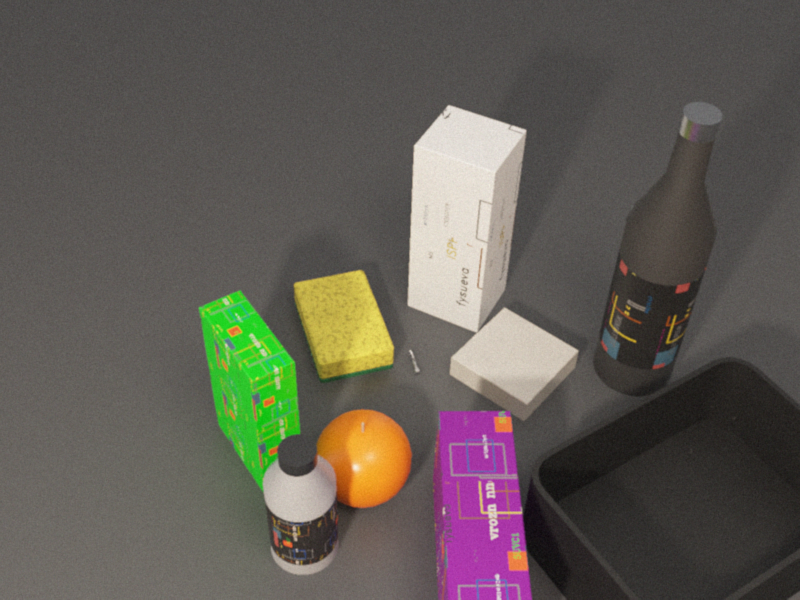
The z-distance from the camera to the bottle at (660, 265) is 87.8 cm.
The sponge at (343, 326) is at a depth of 101.3 cm.
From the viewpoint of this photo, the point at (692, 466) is 94.1 cm away.
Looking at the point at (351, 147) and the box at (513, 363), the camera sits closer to the box at (513, 363).
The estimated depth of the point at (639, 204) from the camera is 88.3 cm.
